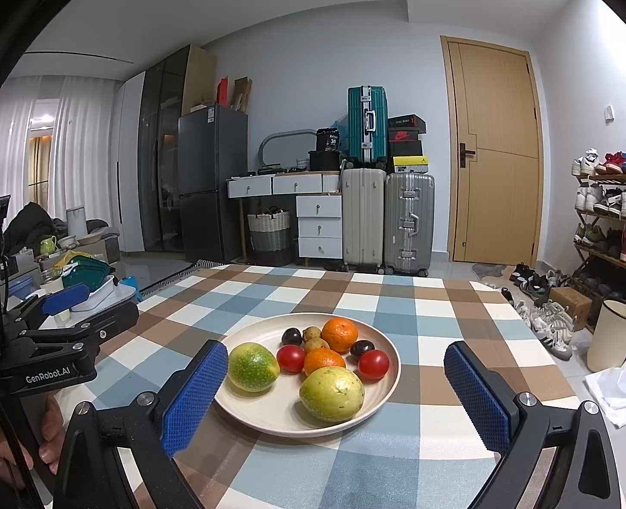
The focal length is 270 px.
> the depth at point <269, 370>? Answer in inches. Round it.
10 in
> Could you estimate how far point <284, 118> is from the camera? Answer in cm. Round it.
258 cm
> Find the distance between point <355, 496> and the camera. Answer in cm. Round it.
13 cm
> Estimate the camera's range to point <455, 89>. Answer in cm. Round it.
204 cm
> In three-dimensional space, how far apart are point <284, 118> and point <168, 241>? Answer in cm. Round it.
203 cm
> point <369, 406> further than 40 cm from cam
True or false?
False
